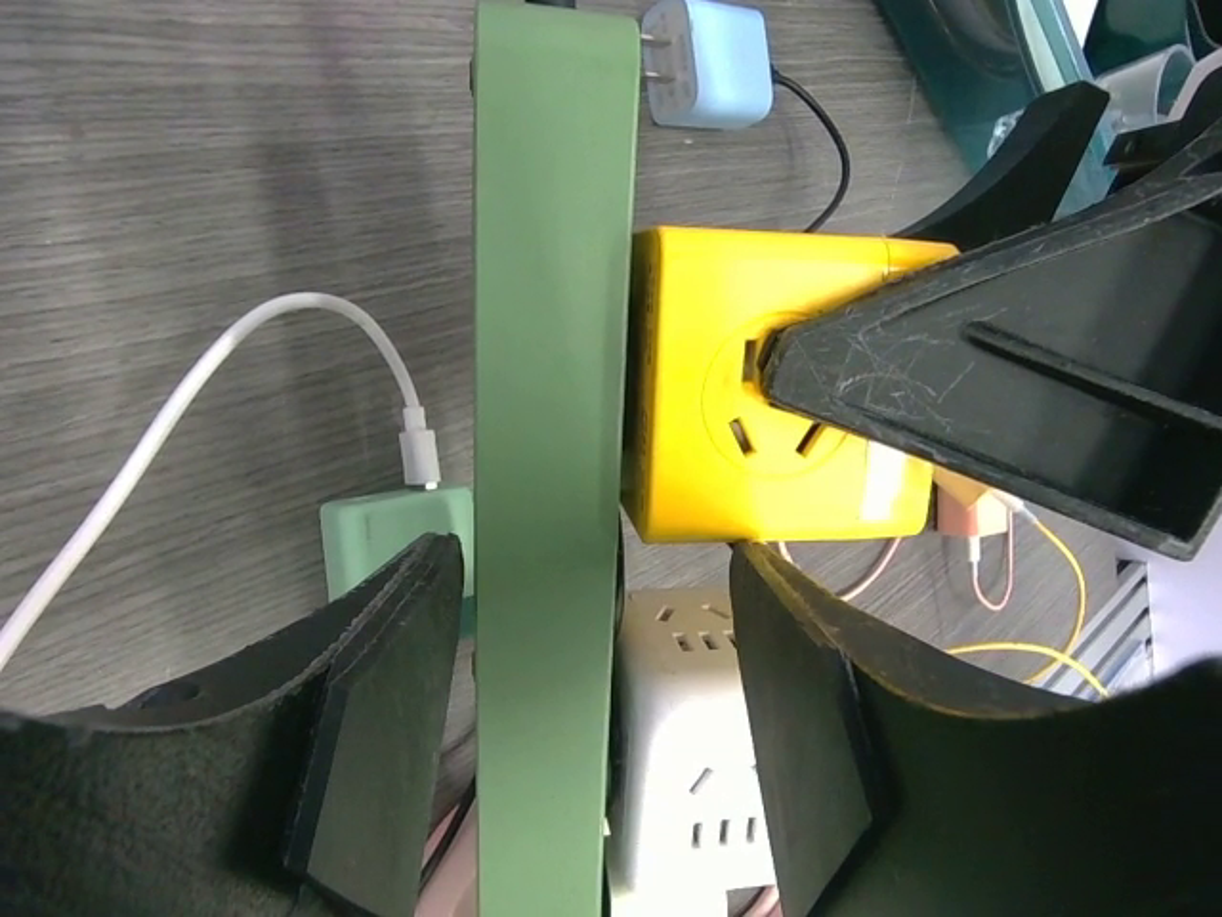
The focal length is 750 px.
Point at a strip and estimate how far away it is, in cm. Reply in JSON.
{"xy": [554, 383], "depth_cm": 13.5}
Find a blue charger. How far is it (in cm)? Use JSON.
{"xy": [707, 67], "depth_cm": 27.1}
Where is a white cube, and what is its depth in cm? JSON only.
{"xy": [694, 774], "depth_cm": 16.0}
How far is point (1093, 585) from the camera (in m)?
0.594
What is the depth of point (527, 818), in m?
0.154
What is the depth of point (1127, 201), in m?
0.126
